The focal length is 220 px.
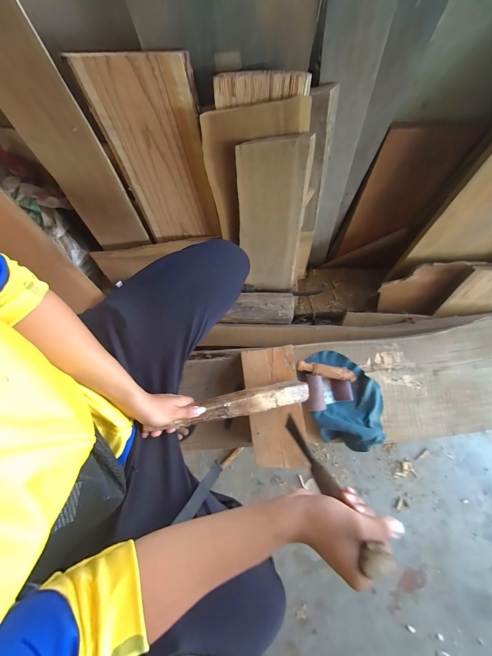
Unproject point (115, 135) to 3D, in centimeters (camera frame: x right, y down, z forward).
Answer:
(-29.5, -43.4, 49.8)

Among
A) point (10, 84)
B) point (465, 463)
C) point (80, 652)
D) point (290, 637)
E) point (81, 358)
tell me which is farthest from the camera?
point (465, 463)

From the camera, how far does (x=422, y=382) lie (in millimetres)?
719

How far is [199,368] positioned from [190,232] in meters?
0.439

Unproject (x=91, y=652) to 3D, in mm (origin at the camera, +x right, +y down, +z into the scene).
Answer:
(-141, 295, 201)

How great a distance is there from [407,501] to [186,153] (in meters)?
1.487

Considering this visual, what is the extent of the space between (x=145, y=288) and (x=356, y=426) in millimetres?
676

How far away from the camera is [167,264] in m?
0.465

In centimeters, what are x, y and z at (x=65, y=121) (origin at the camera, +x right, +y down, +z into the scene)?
(-39.3, -44.9, 48.0)

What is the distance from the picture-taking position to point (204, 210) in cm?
64.5

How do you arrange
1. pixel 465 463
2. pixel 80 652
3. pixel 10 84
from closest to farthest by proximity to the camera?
pixel 80 652
pixel 10 84
pixel 465 463

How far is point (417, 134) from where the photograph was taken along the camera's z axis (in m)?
0.556

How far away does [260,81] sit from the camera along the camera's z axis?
1.332 feet

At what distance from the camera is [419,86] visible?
46.6 cm

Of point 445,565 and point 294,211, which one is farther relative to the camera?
point 445,565

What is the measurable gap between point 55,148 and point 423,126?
0.890 meters

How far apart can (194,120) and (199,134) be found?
0.024 meters

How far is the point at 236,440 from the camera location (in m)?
0.687

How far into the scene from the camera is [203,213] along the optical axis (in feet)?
2.150

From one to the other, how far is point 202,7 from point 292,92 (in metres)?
0.253

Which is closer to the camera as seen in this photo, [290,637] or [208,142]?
[208,142]

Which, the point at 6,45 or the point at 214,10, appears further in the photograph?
the point at 214,10

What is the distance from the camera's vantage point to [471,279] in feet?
2.507
